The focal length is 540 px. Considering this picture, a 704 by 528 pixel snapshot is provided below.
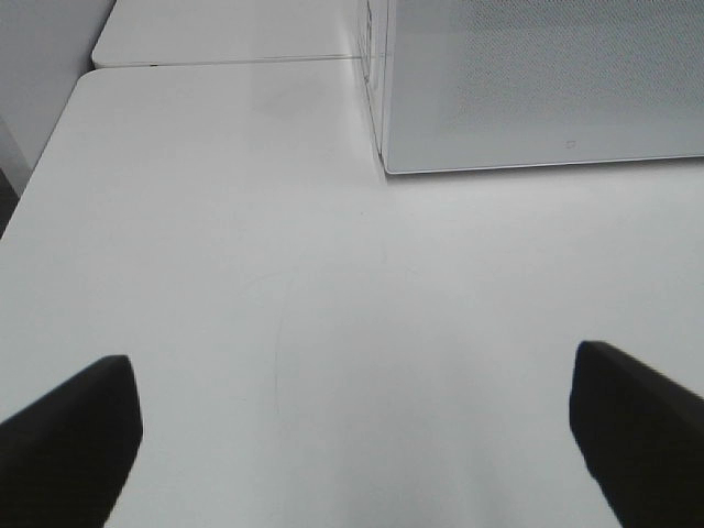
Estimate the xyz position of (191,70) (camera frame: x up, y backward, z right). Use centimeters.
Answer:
(20.8, -67.1, -19.4)

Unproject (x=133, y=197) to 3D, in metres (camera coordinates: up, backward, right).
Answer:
(0.040, -0.517, -0.205)

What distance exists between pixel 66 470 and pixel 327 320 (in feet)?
1.071

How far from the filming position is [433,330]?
1.342ft

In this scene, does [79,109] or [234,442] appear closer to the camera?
[234,442]

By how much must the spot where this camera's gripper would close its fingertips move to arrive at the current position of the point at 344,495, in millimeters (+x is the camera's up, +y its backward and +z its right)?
(-122, -208, -3)

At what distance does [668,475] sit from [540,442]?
0.934 ft

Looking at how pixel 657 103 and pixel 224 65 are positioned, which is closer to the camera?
pixel 657 103

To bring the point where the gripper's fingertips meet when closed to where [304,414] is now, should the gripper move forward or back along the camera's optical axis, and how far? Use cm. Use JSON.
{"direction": "forward", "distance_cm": 24.5}

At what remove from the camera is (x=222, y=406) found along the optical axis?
370 millimetres

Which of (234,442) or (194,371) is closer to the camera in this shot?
(234,442)

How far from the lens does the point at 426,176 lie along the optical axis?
0.530 meters

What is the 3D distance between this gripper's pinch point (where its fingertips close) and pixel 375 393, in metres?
0.265

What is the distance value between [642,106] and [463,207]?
0.578 ft

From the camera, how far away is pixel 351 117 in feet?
1.975

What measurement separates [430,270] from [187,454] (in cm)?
22.8

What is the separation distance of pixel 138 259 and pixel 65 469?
39.5 centimetres

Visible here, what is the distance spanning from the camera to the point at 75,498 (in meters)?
0.095

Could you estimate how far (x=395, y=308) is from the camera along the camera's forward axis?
42.4 cm

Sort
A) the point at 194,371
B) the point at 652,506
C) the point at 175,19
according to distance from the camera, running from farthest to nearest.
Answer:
the point at 175,19 → the point at 194,371 → the point at 652,506

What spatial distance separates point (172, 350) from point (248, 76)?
15.05 inches

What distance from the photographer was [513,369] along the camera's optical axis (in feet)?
1.266

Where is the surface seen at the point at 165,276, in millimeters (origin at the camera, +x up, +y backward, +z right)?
(-30, -450, -152)

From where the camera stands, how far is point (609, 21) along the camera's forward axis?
1.376ft

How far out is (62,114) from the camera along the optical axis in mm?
612

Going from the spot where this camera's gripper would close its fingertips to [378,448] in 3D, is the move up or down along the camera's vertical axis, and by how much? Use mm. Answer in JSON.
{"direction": "down", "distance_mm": 101}

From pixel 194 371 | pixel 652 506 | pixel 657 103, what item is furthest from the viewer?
pixel 657 103
